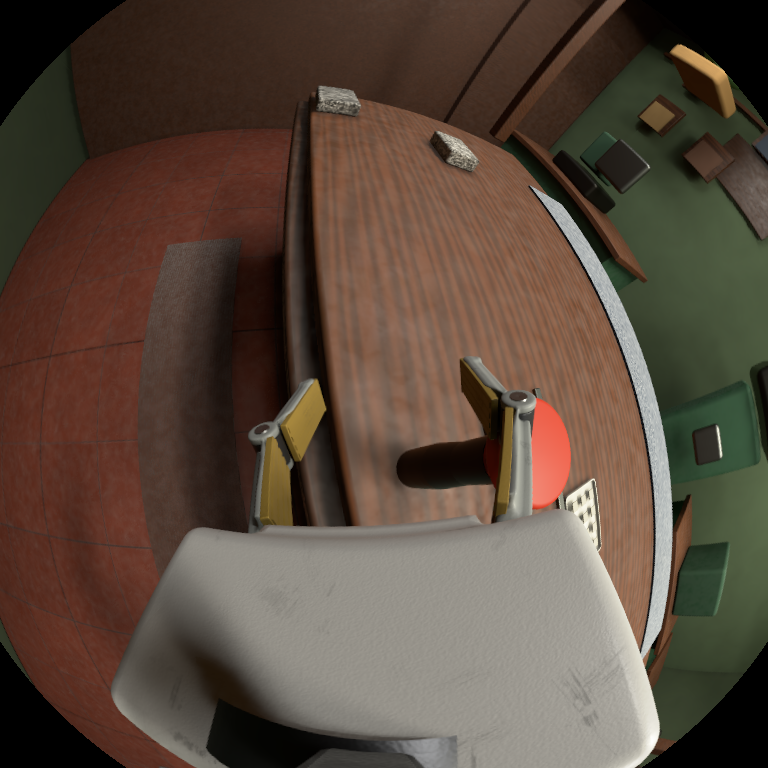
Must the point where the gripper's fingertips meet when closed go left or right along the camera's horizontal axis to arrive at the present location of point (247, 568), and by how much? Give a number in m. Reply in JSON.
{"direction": "left", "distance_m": 0.031}

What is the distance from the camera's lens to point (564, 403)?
16.74 inches

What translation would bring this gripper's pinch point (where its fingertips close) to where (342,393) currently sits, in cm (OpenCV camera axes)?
(-4.8, 0.4, 12.5)

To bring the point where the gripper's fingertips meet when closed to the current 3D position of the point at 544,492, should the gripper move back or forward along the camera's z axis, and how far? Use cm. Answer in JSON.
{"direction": "back", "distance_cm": 4.0}

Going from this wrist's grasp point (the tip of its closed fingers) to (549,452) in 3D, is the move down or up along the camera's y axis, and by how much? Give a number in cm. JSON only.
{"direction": "down", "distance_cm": 3.5}

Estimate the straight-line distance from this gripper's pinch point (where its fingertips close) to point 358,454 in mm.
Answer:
132

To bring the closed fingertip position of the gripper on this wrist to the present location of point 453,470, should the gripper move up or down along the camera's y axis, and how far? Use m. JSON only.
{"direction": "down", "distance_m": 0.059}

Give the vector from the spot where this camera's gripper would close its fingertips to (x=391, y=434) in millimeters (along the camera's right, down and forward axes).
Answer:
(4, 49, 129)

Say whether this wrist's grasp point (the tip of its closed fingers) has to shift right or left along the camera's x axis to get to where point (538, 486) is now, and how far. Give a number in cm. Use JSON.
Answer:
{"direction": "right", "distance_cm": 8.3}

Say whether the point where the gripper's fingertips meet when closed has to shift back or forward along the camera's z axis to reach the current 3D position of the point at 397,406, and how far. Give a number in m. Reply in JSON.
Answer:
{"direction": "forward", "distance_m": 0.142}

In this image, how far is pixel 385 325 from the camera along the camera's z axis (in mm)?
344

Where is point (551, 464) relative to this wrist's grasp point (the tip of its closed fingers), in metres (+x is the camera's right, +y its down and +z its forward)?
(0.096, 0.042, -0.032)

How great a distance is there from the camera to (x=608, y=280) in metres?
0.752

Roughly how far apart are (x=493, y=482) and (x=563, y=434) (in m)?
0.062

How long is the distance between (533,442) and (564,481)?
0.039 m

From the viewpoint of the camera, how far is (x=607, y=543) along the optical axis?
1.227 feet

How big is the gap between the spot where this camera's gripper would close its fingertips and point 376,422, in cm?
13.3

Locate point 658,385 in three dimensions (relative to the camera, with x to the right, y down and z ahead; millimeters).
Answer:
(2539, 14, 1686)

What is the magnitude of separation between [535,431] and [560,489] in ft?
0.138

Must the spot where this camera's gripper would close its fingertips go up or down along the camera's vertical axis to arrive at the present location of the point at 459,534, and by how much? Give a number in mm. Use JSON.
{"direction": "down", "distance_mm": 23}
